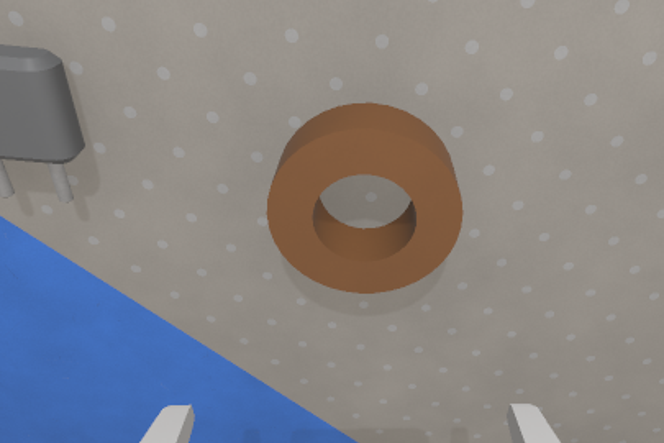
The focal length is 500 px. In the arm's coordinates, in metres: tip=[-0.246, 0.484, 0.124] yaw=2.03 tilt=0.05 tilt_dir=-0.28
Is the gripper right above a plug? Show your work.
Plug: pixel (0, 105)
Where the gripper would land: (358, 265)
Gap right in the image ≈ -0.099 m
Gap up in the image ≈ 0.064 m
Image right, in the arm's axes = (cos(yaw), sin(yaw)) = (cos(2.03), sin(2.03)) = (-0.443, 0.896)
Image up, in the arm's axes = (-sin(yaw), cos(yaw)) = (-0.896, -0.443)
Move = gap right × image right + gap up × image up = -0.099 × (-0.443, 0.896) + 0.064 × (-0.896, -0.443) = (-0.013, -0.117) m
Goal = tip + move = (-0.246, 0.484) + (-0.013, -0.117) = (-0.259, 0.367) m
Distance to move = √((-0.013)² + (-0.117)²) = 0.118 m
Lined up (within 0.02 m)? 0.118 ≥ 0.02, so no
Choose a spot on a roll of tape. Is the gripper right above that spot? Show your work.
Roll of tape: pixel (364, 151)
Where the gripper would land: (358, 265)
Gap right in the image ≈ 0.001 m
Gap up in the image ≈ 0.055 m
Image right, in the arm's axes = (cos(yaw), sin(yaw)) = (cos(2.03), sin(2.03)) = (-0.443, 0.896)
Image up, in the arm's axes = (-sin(yaw), cos(yaw)) = (-0.896, -0.443)
Move = gap right × image right + gap up × image up = 0.001 × (-0.443, 0.896) + 0.055 × (-0.896, -0.443) = (-0.050, -0.023) m
Goal = tip + move = (-0.246, 0.484) + (-0.050, -0.023) = (-0.296, 0.461) m
Distance to move = √((-0.050)² + (-0.023)²) = 0.055 m
Lined up (within 0.02 m)? 0.055 ≥ 0.02, so no
